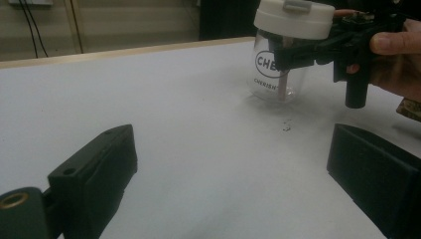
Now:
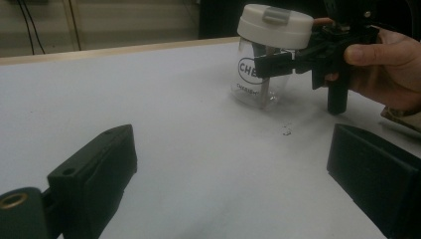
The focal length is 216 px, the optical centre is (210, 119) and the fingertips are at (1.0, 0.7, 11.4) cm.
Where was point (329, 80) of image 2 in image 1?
[349, 72]
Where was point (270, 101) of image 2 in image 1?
[288, 96]
